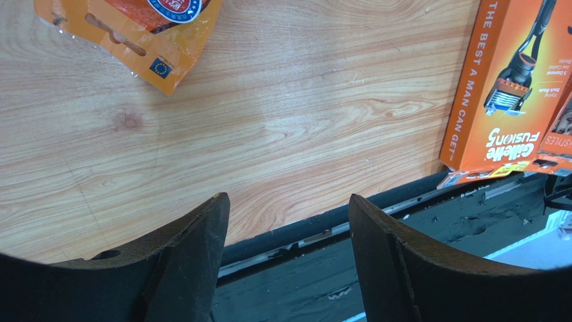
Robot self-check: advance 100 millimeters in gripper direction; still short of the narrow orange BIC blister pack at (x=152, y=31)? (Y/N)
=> N.
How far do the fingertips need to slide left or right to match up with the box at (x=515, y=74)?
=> 17.9 centimeters right.
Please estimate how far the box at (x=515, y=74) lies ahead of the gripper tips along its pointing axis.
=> Around 12.2 centimeters.
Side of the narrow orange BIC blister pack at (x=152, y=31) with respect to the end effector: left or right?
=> Left.
